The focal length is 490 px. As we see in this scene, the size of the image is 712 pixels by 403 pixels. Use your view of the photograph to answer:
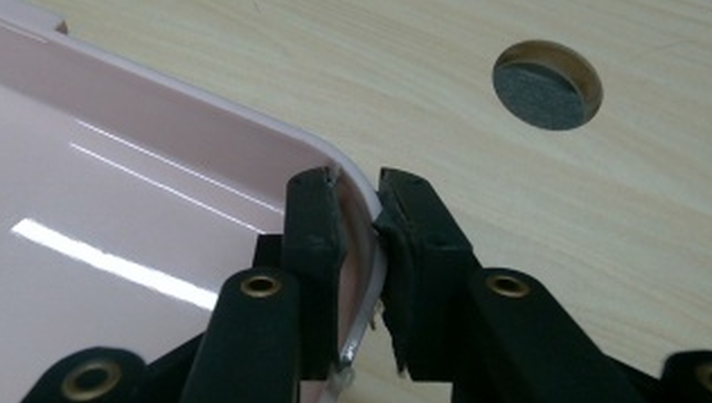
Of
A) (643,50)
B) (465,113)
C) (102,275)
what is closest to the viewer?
(102,275)

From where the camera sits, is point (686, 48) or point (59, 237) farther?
point (686, 48)

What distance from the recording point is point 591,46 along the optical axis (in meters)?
0.243

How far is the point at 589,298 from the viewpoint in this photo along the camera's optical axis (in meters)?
0.197

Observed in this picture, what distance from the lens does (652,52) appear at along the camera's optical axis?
0.243 meters

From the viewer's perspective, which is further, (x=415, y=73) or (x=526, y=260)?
(x=415, y=73)

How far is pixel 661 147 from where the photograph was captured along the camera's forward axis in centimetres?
22.4

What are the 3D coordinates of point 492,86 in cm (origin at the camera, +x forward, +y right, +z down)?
(22.9, 6.2, -5.3)

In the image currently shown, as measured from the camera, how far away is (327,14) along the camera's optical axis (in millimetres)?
238

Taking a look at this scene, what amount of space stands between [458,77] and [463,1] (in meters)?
0.048

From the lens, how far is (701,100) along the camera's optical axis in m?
0.235

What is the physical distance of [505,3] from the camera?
249 millimetres

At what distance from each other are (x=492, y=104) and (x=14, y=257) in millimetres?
202

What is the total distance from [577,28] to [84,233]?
0.787 feet

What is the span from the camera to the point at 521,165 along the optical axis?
0.708 feet

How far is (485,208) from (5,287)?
182mm

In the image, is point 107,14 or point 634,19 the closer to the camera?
point 107,14

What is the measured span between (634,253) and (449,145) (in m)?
0.083

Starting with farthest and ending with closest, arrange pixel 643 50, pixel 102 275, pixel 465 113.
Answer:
pixel 643 50
pixel 465 113
pixel 102 275

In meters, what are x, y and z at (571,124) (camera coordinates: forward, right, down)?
(0.228, 0.096, -0.035)

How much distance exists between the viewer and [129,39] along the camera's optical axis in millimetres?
224

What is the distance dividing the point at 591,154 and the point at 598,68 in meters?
0.047

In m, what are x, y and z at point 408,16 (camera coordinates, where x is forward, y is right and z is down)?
(0.241, 0.026, -0.092)
